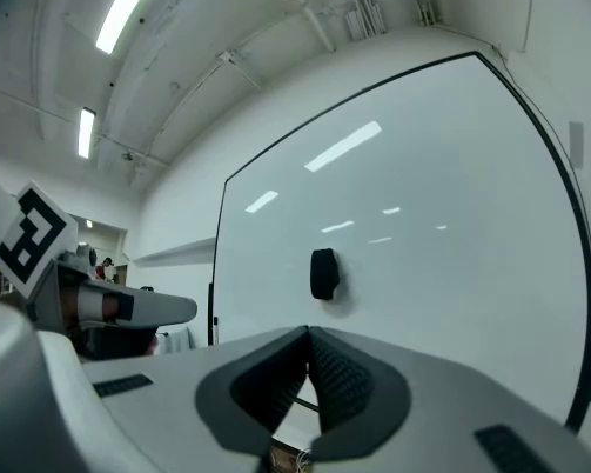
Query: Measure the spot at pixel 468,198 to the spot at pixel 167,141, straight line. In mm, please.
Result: About 3312 mm.
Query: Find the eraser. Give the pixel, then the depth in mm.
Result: 323,274, 370 mm
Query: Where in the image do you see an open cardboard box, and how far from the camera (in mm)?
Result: I don't see an open cardboard box.
